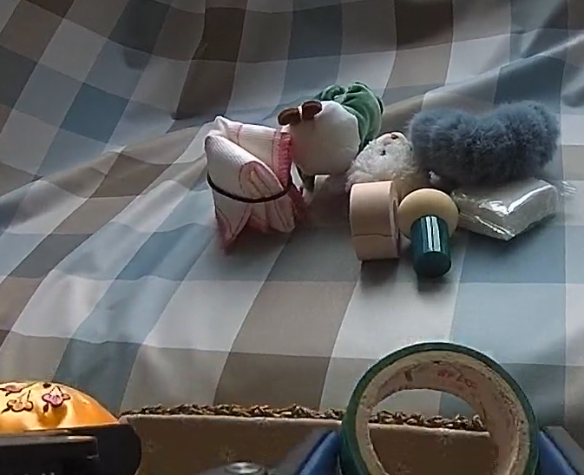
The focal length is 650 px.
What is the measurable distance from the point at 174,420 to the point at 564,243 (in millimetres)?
253

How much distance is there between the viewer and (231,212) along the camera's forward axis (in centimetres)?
44.9

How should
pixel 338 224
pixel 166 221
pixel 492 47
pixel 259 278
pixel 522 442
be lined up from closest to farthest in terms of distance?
pixel 522 442
pixel 259 278
pixel 338 224
pixel 166 221
pixel 492 47

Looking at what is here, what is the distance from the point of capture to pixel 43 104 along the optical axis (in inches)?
27.65

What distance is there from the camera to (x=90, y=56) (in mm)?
731

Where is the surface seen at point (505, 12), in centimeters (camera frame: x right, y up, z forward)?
(21.0, 23.6, 61.4)

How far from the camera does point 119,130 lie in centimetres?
72.1

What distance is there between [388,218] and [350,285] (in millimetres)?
46

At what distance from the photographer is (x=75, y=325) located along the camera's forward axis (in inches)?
16.79

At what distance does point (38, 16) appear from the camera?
0.707 metres

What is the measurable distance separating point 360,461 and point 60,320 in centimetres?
35.2

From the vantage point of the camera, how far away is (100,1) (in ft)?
2.422

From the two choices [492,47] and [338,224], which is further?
[492,47]

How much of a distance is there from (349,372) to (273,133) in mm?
187

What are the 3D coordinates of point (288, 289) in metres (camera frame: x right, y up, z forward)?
(-0.002, -0.032, 0.402)

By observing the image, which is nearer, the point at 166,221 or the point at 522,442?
the point at 522,442

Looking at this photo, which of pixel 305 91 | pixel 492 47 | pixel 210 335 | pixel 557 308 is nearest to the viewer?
pixel 557 308

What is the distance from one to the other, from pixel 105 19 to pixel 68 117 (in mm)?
131

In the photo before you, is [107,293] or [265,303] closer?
[265,303]

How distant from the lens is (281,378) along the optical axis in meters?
0.346

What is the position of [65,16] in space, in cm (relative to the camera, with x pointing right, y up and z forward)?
(-28.3, 26.4, 72.0)

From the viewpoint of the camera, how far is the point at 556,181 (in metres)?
0.438
